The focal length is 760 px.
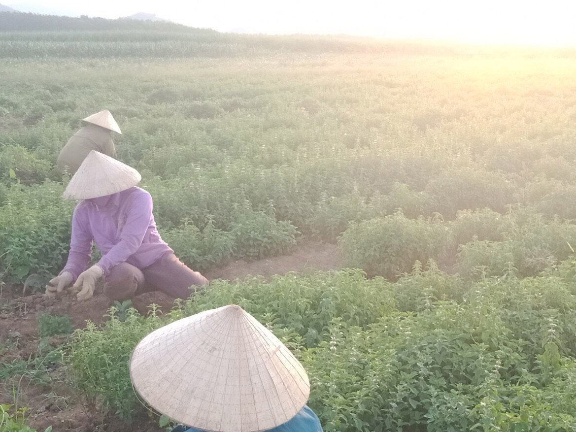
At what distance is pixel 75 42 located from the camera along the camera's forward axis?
49841mm

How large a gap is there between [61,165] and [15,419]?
504cm

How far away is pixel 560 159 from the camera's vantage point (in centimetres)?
1100

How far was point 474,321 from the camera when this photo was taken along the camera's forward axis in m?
4.87

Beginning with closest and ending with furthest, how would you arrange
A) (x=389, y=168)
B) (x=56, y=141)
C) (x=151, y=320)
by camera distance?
(x=151, y=320), (x=389, y=168), (x=56, y=141)

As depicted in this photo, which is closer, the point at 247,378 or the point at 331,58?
the point at 247,378

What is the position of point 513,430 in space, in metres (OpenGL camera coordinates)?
(1.08, -1.03, -3.58)

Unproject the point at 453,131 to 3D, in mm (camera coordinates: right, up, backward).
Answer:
(2902, 1464, -13371)

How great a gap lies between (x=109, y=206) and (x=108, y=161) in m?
0.42

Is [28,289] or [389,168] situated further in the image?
[389,168]

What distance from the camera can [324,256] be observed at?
821 cm

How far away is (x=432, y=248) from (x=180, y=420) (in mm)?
5299

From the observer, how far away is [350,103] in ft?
59.0

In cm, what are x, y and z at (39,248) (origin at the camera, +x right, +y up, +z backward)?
(-234, -31, -728)

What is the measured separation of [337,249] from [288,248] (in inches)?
21.2

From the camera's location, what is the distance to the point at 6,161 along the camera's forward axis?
36.2 ft

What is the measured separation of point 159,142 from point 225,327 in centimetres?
1033

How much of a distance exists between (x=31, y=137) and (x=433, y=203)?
734 cm

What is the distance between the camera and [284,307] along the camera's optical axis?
5399mm

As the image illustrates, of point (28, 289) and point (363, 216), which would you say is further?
point (363, 216)

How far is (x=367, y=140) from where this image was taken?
1333 cm

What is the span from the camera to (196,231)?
7.92 metres

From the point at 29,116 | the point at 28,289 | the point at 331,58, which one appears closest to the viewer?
the point at 28,289
